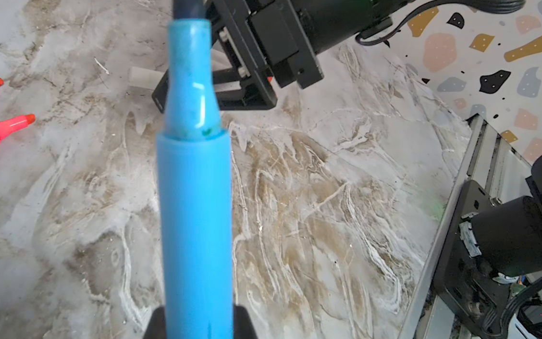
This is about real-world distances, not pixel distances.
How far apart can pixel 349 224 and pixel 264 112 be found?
0.127 m

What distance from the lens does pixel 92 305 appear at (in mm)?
171

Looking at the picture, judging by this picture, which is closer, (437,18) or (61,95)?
(61,95)

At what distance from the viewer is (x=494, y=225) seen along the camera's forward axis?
14.96 inches

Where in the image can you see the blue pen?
(194, 201)

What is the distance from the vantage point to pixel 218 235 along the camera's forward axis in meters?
0.064

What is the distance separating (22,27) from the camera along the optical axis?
21.8 centimetres

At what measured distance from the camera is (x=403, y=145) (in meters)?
0.453

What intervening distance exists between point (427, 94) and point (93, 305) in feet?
1.859

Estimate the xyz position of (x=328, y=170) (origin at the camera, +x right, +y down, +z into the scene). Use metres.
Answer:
(0.053, 0.000, 0.345)

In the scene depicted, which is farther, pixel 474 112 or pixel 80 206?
pixel 474 112

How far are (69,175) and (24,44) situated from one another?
0.112m

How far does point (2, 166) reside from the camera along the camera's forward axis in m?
0.171

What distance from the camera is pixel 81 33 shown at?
0.812ft

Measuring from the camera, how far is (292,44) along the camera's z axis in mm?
169

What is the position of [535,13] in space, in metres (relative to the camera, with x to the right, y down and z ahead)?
(0.381, -0.220, 0.559)

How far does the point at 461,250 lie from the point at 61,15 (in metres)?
0.443

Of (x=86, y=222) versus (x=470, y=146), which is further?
(x=470, y=146)
